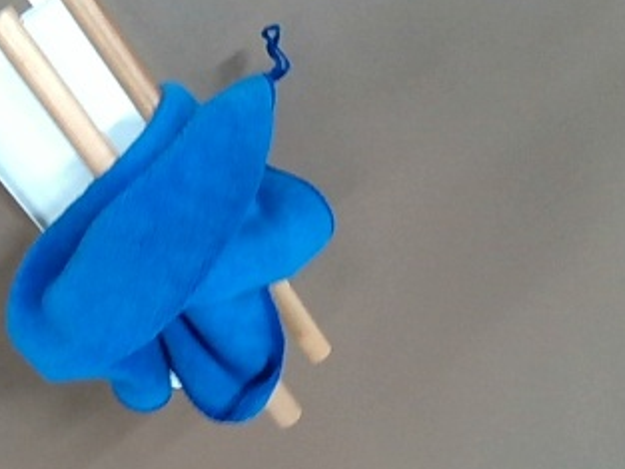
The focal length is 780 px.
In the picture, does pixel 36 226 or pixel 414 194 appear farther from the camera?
pixel 414 194

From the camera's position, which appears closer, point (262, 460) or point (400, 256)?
point (262, 460)

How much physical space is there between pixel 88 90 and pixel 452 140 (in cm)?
27.0

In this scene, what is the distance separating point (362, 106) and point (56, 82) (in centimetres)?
26.6

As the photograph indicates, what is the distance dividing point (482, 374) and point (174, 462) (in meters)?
0.255

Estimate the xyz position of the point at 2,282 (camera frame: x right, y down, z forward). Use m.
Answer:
(-0.186, 0.028, 0.446)

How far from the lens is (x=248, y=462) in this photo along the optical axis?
53.3cm

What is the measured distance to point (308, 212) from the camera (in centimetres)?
41.9

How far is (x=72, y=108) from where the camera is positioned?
0.328 m

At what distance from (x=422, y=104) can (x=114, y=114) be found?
0.230 metres

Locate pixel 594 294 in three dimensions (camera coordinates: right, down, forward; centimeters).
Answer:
(22.9, 5.0, 66.3)

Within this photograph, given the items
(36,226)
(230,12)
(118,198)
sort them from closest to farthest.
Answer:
(118,198) → (36,226) → (230,12)

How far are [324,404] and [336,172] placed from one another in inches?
6.51

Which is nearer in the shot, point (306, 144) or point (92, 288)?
point (92, 288)

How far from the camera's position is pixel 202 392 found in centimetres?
36.3

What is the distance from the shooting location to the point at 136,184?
13.25 inches

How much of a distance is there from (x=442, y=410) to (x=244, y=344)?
0.915 feet

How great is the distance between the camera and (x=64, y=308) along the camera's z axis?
1.136ft

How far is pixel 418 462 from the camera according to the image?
59.9 centimetres

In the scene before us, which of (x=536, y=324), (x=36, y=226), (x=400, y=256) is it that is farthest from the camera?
(x=536, y=324)

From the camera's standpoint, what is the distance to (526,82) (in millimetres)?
609

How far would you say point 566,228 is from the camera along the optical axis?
64.1cm

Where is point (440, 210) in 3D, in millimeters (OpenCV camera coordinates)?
(92, -17, 585)
